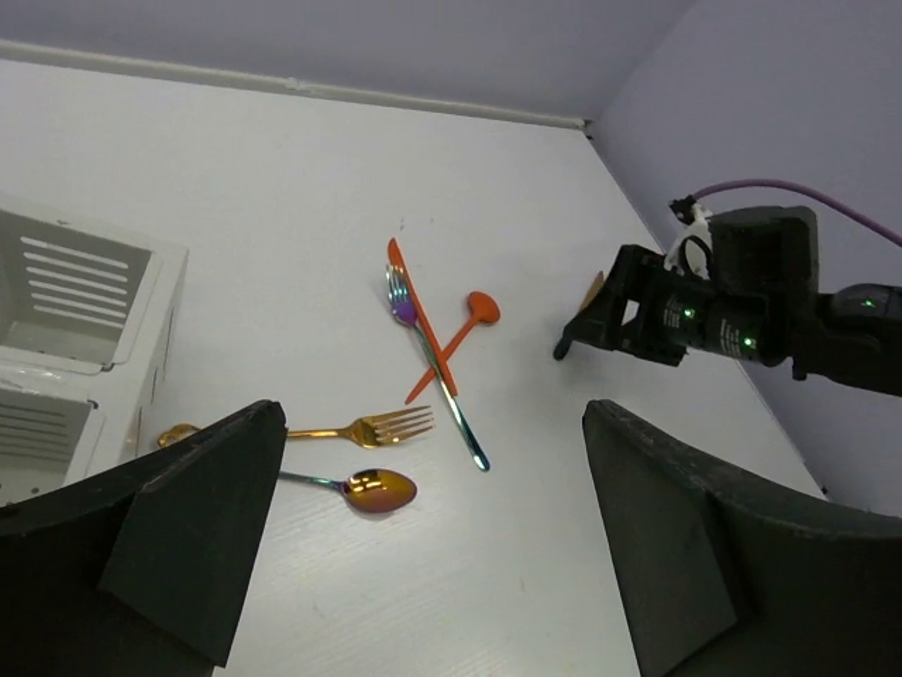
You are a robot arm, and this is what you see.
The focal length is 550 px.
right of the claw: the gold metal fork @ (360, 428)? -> No
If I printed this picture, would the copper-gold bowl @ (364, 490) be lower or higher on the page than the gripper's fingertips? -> Lower
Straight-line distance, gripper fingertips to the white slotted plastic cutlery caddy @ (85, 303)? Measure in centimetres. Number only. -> 28.5
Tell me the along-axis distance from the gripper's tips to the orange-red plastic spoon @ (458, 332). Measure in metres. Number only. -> 0.274
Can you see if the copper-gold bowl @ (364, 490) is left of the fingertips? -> Yes
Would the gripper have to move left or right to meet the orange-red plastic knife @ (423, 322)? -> left
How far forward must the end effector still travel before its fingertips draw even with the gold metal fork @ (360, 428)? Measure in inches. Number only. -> 5.8
